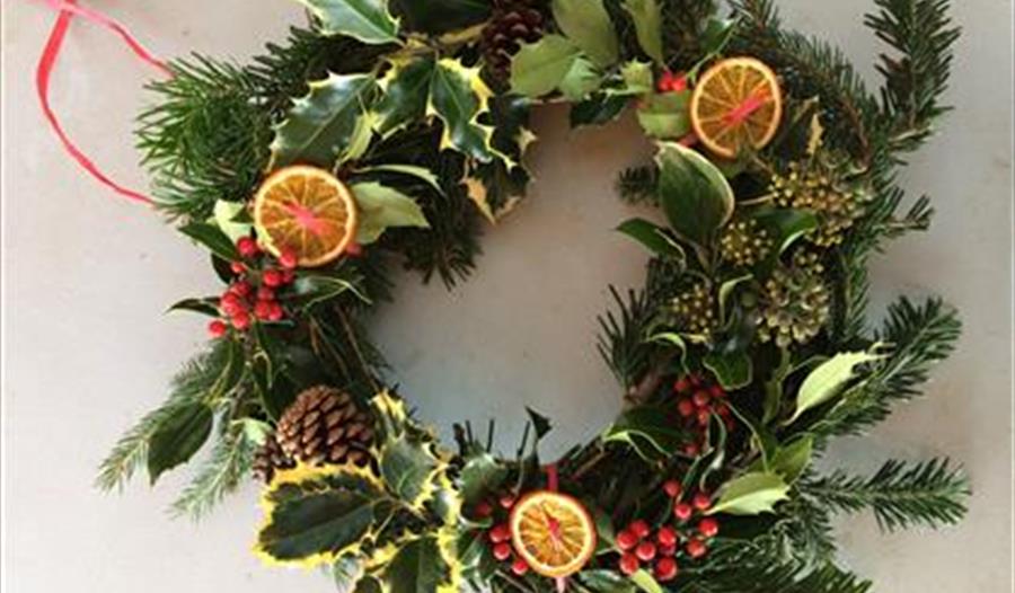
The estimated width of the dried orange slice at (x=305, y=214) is 2.4 in.
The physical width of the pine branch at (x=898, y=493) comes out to 1.5 in.
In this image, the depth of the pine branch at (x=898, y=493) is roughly 44.5 in.
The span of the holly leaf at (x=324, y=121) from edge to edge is 1.5 in.
